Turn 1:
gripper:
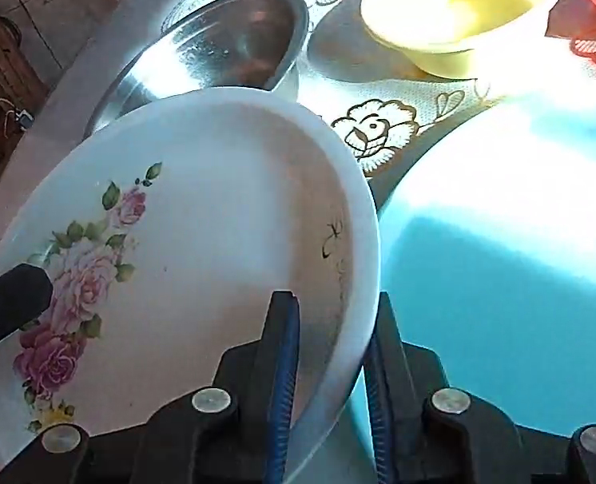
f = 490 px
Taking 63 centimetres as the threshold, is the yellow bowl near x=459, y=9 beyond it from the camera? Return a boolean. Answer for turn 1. False
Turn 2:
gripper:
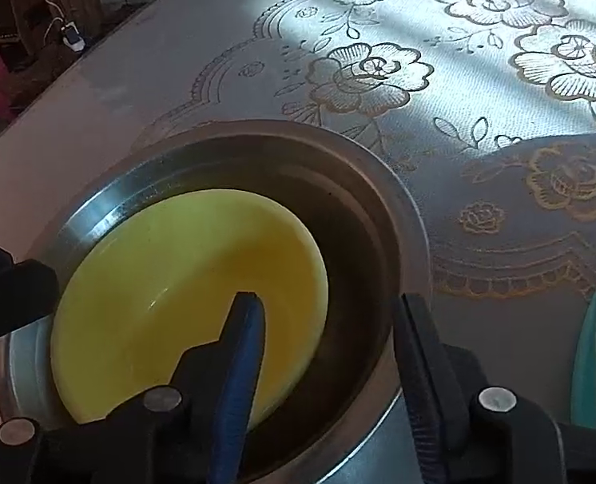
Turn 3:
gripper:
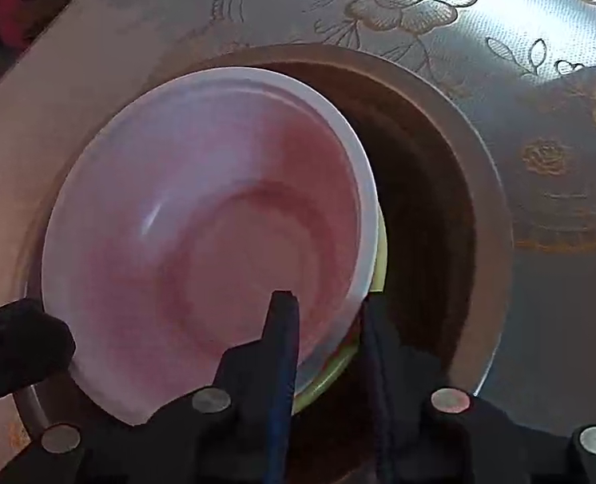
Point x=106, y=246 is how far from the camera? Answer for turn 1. Approximately 17.3 centimetres.
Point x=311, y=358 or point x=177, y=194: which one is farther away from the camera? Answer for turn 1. Point x=177, y=194 lies farther out.
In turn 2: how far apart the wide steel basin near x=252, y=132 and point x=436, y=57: Somewhere around 17.1 centimetres.
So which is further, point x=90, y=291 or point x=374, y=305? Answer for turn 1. Point x=90, y=291 sits farther back.
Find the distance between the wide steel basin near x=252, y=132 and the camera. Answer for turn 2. Roughly 21.7 centimetres from the viewpoint.
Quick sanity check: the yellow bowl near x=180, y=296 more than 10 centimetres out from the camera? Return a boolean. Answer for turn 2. True
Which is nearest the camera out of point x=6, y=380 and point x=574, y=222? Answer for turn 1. Point x=6, y=380 sits closer.
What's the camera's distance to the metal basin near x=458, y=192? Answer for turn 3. Depth: 13.5 centimetres.
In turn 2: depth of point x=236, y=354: About 9.7 centimetres from the camera.
